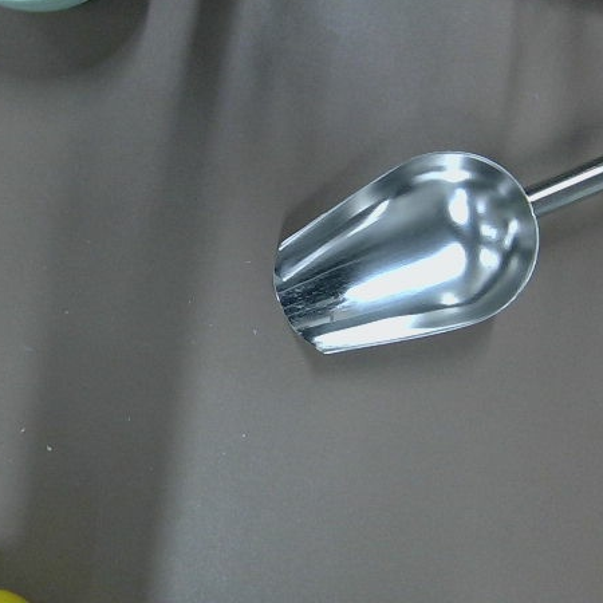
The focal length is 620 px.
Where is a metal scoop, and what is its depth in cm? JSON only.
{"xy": [429, 248], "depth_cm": 35.5}
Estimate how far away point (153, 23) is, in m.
0.381
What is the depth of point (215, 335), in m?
0.379
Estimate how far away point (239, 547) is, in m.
0.377
